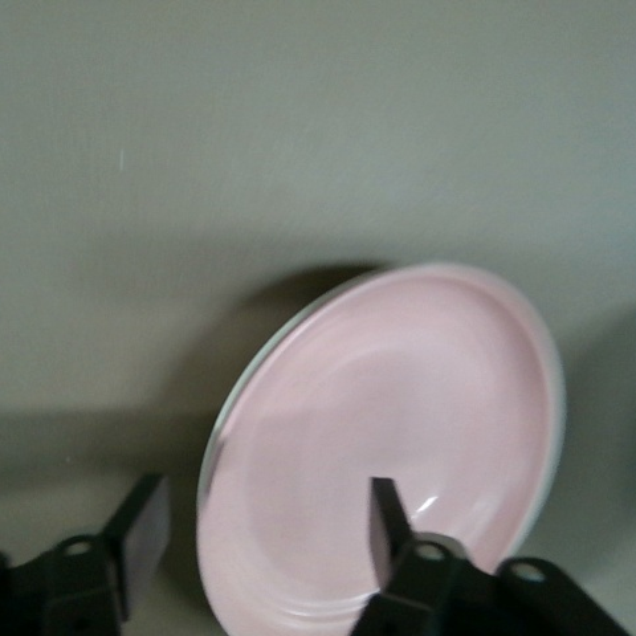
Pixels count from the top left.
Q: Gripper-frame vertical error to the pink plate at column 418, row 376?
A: 0.031 m up
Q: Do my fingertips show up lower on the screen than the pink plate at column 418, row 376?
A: Yes
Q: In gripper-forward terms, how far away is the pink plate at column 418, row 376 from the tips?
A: About 0.075 m
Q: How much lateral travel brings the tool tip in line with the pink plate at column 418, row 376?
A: 0.065 m to the right
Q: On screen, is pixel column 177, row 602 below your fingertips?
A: Yes
